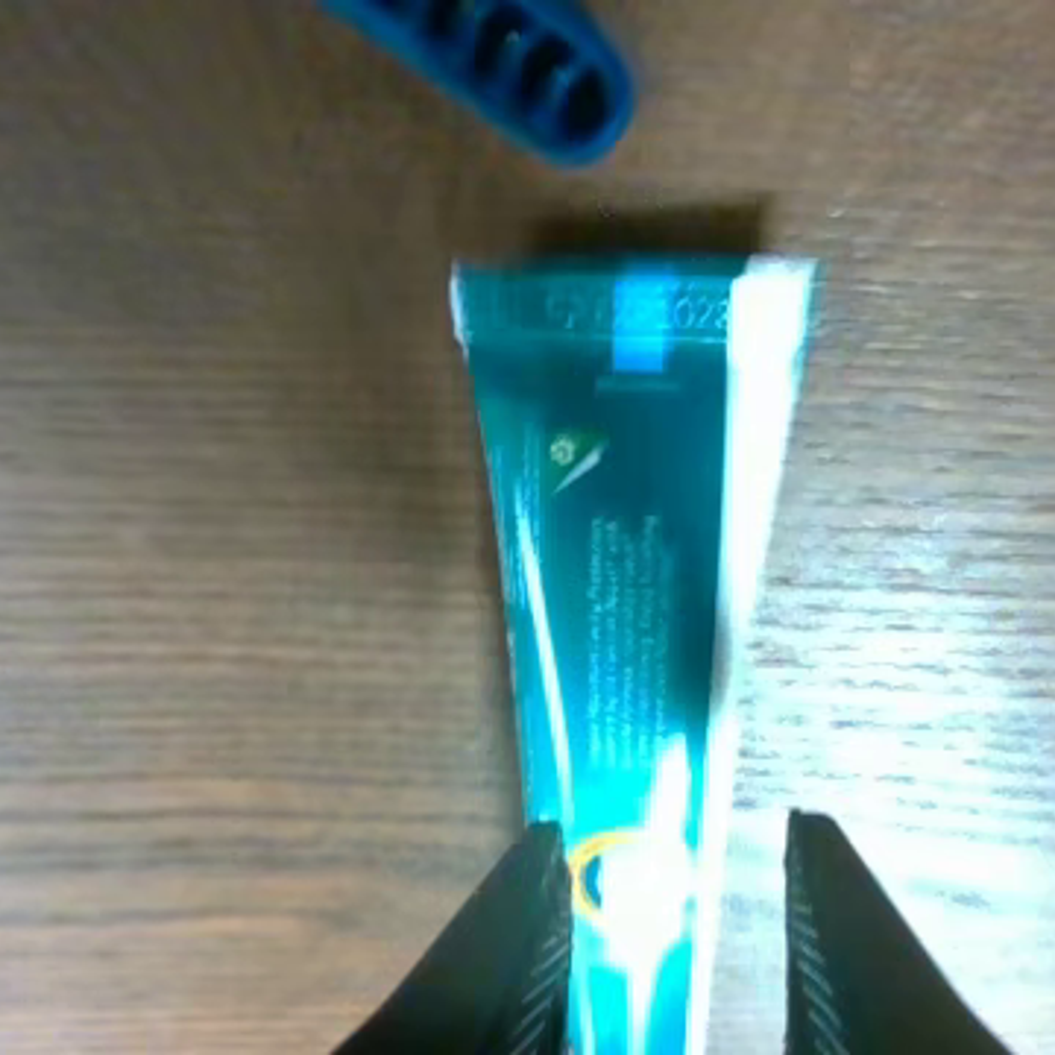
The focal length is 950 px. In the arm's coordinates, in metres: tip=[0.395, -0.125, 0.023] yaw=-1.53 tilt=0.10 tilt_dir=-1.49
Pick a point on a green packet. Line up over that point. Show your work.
Green packet: at (634, 353)
Spot straight below the gripper: (638, 761)
Error right in the picture ≈ 0.000 m
Error up in the picture ≈ 0.047 m
Picture right, in the arm's axes = (cos(yaw), sin(yaw)) = (cos(-1.53), sin(-1.53)) = (0.041, -0.999)
Picture up, in the arm's axes = (-sin(yaw), cos(yaw)) = (0.999, 0.041)
Move = error right · picture right + error up · picture up = 0.000 · (0.041, -0.999) + 0.047 · (0.999, 0.041) = (0.047, 0.002) m
Goal = tip + move = (0.395, -0.125) + (0.047, 0.002) = (0.442, -0.123) m
Distance to move = √(0.047² + 0.002²) = 0.047 m
Lined up to begin with (within 0.02 m)? 0.047 ≥ 0.02, so no
